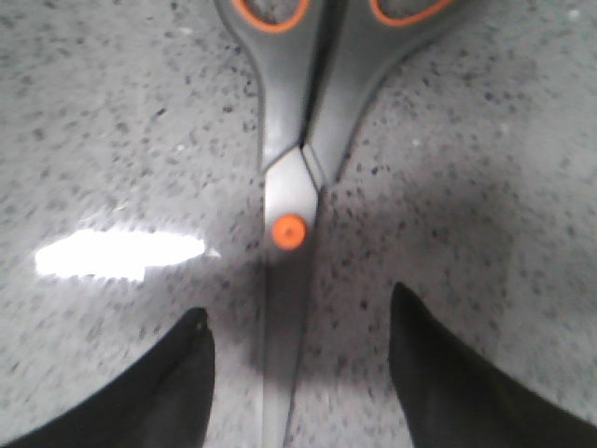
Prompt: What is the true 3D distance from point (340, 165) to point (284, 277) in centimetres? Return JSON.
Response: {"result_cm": 3.8}

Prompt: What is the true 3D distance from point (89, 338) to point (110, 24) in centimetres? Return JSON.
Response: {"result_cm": 9.5}

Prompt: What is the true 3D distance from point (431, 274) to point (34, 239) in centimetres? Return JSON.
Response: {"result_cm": 12.3}

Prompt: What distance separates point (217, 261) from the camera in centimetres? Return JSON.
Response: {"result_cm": 14.3}

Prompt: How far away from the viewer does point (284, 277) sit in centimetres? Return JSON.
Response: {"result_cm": 13.9}

